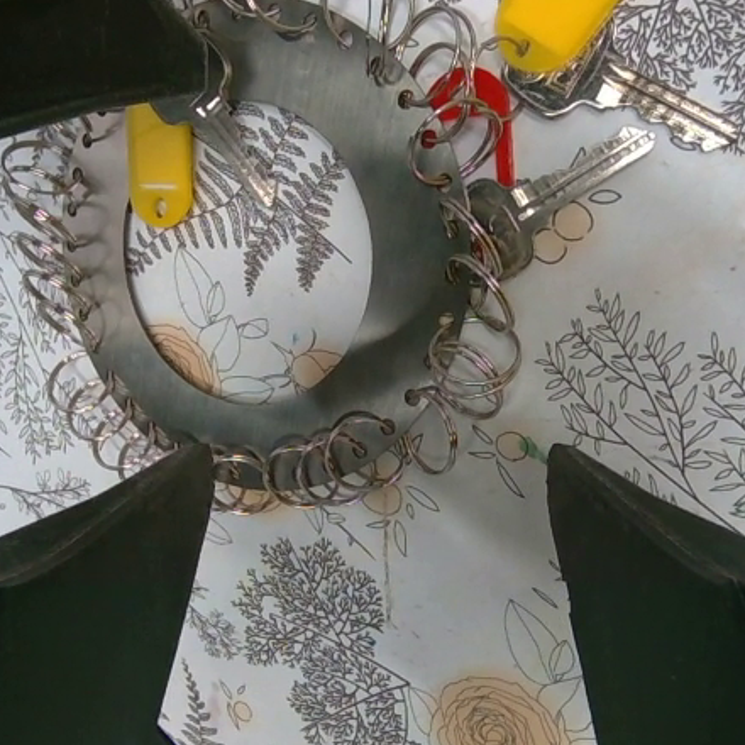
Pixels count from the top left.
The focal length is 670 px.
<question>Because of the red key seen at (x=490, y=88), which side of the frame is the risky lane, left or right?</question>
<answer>Right</answer>
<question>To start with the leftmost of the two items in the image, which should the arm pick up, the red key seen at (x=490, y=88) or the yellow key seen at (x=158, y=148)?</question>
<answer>The yellow key</answer>
